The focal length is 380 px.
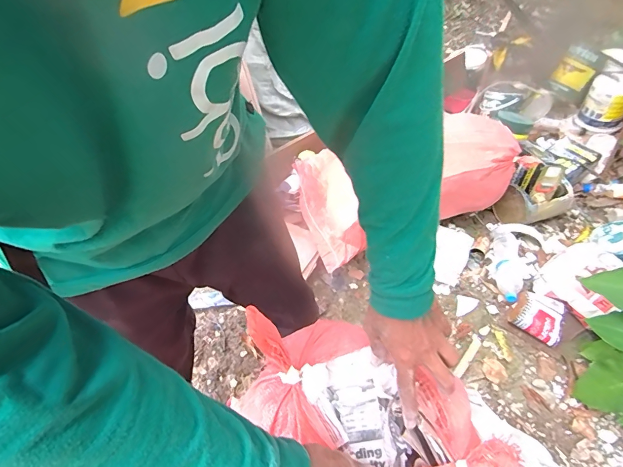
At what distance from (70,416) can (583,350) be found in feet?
4.149

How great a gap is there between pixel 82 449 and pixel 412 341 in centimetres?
33.5

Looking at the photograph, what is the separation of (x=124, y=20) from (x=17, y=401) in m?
0.209

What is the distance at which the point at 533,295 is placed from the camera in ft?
3.730

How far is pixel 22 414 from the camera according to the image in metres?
0.212

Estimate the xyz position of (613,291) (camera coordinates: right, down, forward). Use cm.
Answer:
(73.5, 14.0, 93.2)

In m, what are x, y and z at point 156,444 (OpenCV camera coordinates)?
(-0.111, 0.151, 0.274)

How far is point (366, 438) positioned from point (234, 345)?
0.762m

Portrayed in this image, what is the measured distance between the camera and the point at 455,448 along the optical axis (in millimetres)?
483

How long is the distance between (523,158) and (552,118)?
0.736 m

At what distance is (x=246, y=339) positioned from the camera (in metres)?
1.174

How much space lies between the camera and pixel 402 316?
436 mm

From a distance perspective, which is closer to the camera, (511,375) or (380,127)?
(380,127)

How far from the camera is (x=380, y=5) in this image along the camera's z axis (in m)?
0.220

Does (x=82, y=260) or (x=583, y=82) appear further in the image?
(x=583, y=82)

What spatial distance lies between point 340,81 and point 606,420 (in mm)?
1192

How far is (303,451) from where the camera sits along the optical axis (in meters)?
0.362

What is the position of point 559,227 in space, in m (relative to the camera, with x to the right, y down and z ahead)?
(0.914, -0.024, 1.411)

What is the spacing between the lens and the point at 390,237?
14.73 inches

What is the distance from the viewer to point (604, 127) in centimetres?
159.6

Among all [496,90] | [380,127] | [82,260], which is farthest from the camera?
[496,90]

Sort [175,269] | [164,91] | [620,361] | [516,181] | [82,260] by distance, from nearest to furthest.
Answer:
[164,91]
[82,260]
[175,269]
[620,361]
[516,181]

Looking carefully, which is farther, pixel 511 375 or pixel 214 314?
pixel 214 314
